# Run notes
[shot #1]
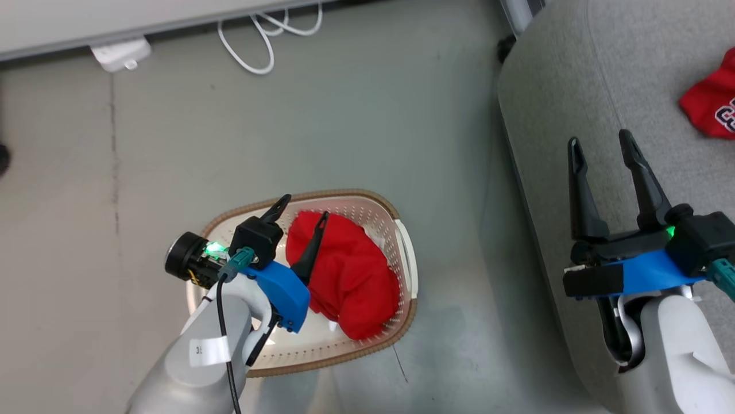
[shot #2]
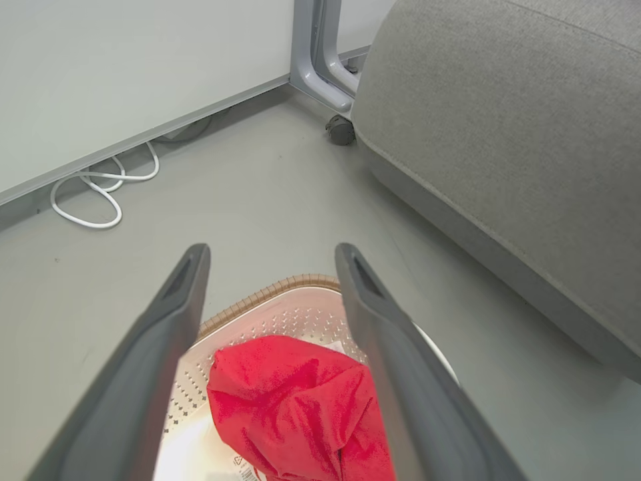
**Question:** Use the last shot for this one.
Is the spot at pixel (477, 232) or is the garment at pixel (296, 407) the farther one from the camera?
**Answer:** the spot at pixel (477, 232)

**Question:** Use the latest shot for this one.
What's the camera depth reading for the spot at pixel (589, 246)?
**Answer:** ~347 mm

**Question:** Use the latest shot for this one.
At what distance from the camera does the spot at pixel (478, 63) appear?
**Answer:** ~346 mm

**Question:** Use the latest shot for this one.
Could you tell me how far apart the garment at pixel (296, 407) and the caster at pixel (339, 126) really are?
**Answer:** ~538 mm

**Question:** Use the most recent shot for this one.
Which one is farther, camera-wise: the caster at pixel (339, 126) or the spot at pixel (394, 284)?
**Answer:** the caster at pixel (339, 126)

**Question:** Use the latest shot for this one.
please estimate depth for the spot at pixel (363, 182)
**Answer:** ~634 mm

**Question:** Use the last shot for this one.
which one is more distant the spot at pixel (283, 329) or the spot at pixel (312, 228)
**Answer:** the spot at pixel (312, 228)

